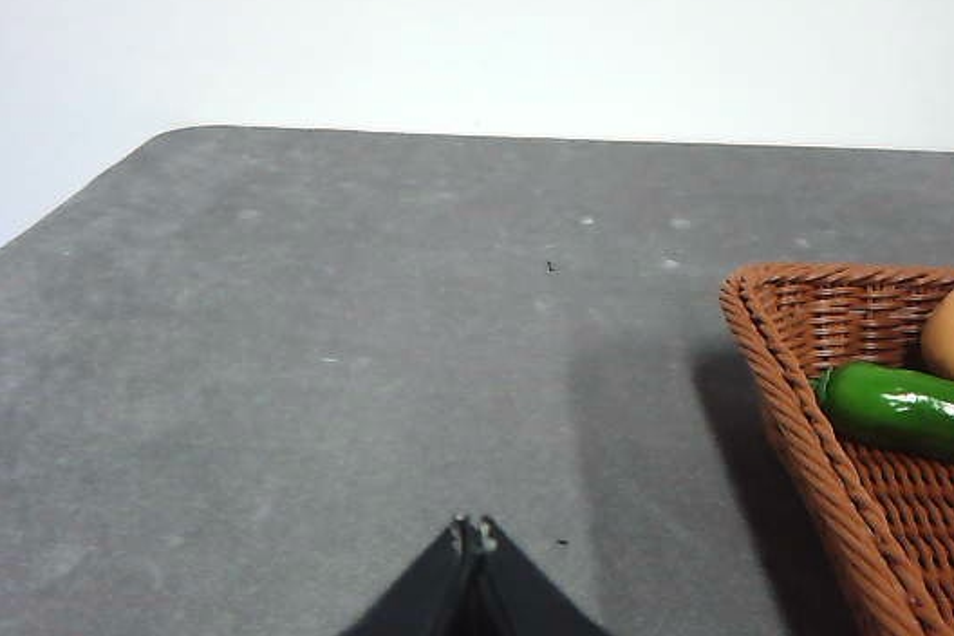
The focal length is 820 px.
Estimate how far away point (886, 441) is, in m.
0.337
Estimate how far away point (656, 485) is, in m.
0.340
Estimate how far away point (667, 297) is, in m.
0.486
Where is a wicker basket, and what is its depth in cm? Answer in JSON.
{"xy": [931, 541], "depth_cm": 30.1}
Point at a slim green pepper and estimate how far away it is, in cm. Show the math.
Pixel: (898, 409)
Opposite edges: (919, 452), (937, 378)
Size in the image = √((937 - 919)² + (452 - 378)²) = 76 px
Real size ≈ 3.1 cm
Distance = focal length · real size / size in the image = 820 · 3.1 / 76 = 33.4 cm
